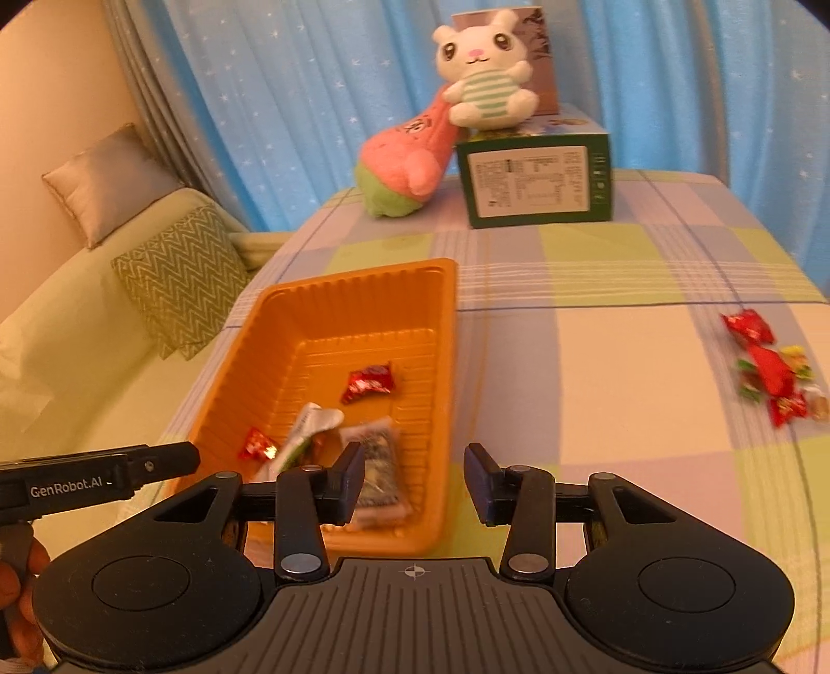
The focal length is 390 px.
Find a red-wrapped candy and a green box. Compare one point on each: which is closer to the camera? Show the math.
Red-wrapped candy: pixel (376, 377), depth ≈ 34.2 cm
Green box: pixel (540, 171), depth ≈ 43.6 cm
Depths: 34.2 < 43.6
Closer to the camera: red-wrapped candy
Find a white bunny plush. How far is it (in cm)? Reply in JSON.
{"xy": [485, 66], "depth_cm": 38.4}
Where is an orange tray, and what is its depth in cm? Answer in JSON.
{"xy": [306, 333], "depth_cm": 42.1}
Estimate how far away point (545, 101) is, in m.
0.47
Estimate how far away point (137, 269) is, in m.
0.93
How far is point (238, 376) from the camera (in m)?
0.34
